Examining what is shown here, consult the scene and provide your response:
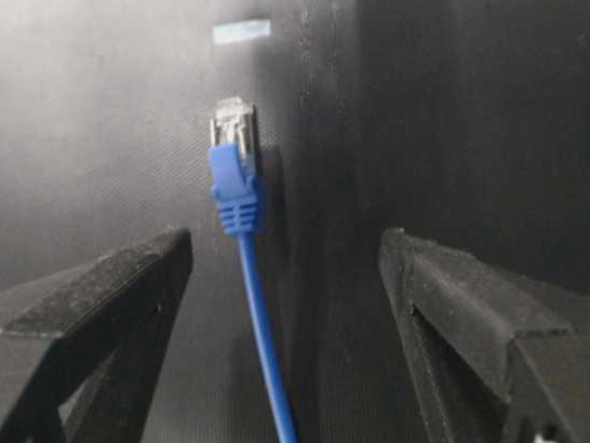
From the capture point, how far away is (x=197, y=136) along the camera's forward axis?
0.20 m

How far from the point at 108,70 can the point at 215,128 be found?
4.4 centimetres

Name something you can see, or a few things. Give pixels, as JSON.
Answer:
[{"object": "LAN cable", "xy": [264, 352]}]

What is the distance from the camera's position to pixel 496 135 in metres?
0.19

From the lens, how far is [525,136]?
191 millimetres

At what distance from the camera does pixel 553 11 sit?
0.650 feet

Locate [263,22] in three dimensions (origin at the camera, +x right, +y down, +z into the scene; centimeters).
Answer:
(-0.9, -5.9, 20.7)

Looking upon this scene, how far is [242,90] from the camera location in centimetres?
20.3

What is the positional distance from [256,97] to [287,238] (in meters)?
0.04

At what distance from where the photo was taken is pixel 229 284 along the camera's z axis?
0.625 ft

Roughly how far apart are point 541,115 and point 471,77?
0.85 inches

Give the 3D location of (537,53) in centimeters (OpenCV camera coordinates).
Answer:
(6.7, -4.7, 19.6)

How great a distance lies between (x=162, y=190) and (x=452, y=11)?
9.7 cm

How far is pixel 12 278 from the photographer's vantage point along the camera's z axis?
0.645ft

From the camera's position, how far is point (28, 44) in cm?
21.3
